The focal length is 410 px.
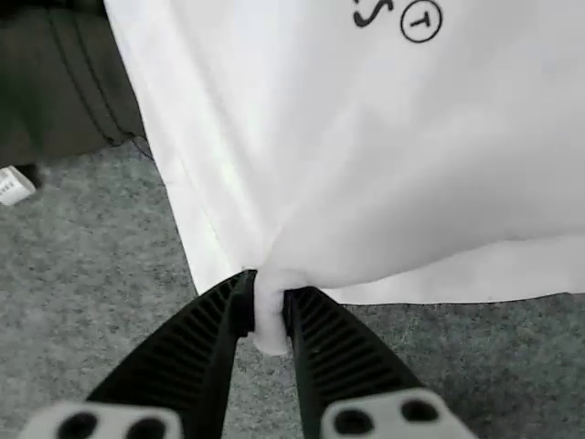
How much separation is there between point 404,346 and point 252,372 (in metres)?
0.066

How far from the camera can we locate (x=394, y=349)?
0.576 feet

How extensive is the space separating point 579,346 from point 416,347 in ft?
0.215

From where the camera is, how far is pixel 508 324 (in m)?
0.167

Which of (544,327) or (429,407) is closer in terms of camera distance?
(429,407)

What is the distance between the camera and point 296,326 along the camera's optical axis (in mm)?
107

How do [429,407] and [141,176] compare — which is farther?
[141,176]

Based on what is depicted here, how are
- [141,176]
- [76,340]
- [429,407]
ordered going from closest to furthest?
[429,407] < [141,176] < [76,340]

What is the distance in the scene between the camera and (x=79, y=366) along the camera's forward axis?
7.22 inches

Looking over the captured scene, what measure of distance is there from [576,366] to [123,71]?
20.7cm

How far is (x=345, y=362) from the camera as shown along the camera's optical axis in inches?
3.61

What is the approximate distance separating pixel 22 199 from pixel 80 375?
83mm

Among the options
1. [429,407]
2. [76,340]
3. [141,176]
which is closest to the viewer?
[429,407]

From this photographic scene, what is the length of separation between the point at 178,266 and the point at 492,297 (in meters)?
0.119

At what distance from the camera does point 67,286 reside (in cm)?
16.7

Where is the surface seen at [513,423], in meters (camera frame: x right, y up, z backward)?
(0.105, -0.094, -0.188)

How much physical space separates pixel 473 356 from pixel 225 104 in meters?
0.143

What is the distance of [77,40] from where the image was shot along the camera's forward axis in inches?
4.82

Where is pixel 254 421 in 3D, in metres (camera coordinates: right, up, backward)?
(-0.013, -0.095, -0.193)

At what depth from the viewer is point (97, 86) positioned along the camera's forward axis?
127 millimetres

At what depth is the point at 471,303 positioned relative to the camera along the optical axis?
16.6 centimetres

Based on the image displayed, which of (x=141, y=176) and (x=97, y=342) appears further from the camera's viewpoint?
(x=97, y=342)

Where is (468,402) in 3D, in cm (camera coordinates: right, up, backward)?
(8.3, -8.3, -18.5)
